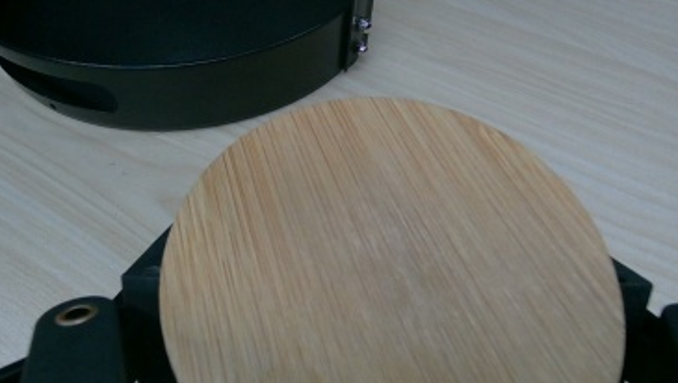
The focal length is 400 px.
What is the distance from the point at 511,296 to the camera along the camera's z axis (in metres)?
0.066

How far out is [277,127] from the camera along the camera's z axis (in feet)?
0.278

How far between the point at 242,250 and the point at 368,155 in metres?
0.031

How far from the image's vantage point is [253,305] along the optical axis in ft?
0.210

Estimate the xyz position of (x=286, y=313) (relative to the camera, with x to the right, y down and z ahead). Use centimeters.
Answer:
(-0.8, 1.9, 6.3)

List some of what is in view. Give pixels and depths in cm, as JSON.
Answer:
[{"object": "round bamboo disc", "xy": [391, 266], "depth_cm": 6.8}]

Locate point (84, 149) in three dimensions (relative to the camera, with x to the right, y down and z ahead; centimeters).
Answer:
(-13.1, -2.1, 20.2)

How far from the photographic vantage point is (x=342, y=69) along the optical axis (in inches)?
9.78

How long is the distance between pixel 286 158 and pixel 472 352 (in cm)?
4.8

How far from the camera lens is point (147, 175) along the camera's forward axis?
7.66 inches

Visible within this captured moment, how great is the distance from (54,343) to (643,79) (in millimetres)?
326

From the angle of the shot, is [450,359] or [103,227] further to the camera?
[103,227]

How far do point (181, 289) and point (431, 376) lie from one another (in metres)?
0.042

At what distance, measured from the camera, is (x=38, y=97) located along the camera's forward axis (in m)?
0.211

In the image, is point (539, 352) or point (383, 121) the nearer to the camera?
point (539, 352)

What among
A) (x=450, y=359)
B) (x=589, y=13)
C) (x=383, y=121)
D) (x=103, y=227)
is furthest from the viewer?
(x=589, y=13)

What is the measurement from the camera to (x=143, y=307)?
0.072m

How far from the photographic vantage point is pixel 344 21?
0.219m
